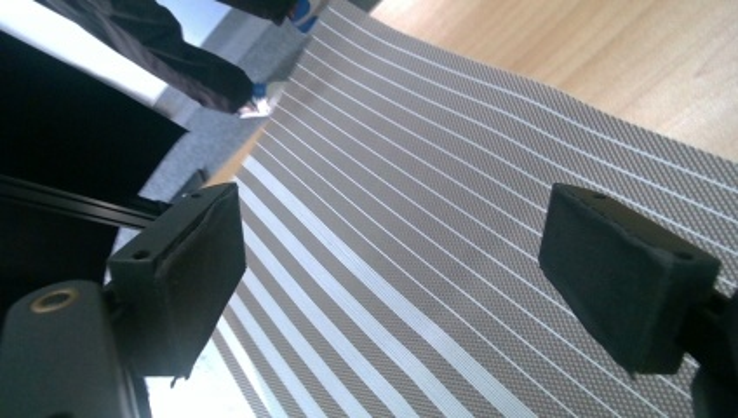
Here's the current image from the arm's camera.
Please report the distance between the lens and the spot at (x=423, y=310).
About 227 millimeters
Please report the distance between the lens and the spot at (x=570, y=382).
About 184 millimeters
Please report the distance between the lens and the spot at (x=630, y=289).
About 73 millimeters
